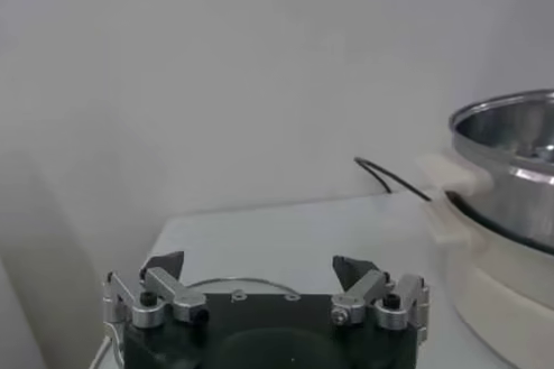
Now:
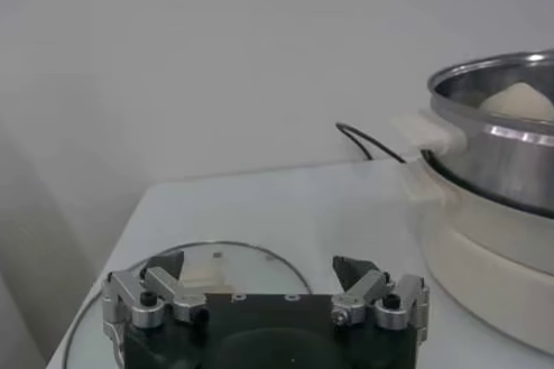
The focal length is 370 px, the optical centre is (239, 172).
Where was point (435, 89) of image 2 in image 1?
[457, 128]
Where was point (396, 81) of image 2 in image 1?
[414, 115]
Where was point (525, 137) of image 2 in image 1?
[552, 181]
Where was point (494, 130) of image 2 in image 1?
[519, 173]
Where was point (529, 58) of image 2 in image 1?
[553, 95]
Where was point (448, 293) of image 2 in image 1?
[477, 336]
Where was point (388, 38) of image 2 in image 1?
[405, 74]
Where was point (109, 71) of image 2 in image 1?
[132, 107]
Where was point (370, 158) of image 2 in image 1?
[389, 191]
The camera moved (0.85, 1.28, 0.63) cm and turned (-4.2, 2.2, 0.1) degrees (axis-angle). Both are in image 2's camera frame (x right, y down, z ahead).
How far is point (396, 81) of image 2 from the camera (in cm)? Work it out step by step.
In image 1: (414, 115)
Lens distortion: small
Corrected for the turn = (414, 115) rotated by (4.2, -2.2, -0.1) degrees = (399, 88)
Disparity in y = 88 - 81 = 7 px, too small to triangulate
Estimated depth: about 66.9 cm
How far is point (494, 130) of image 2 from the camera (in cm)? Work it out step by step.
In image 1: (519, 173)
Lens distortion: small
Corrected for the turn = (519, 173) rotated by (4.2, -2.2, -0.1) degrees = (498, 146)
Disparity in y = 146 - 130 = 16 px
Pixels from centre = 146 - 172 = -26 px
Depth = (focal length * move down - pixels from centre * move ahead) / disparity = (370 * 1.28 - (-26) * 0.63) / 16 = (473.6 - (-16.38)) / 16 = 489.98 / 16 = 30.6 cm
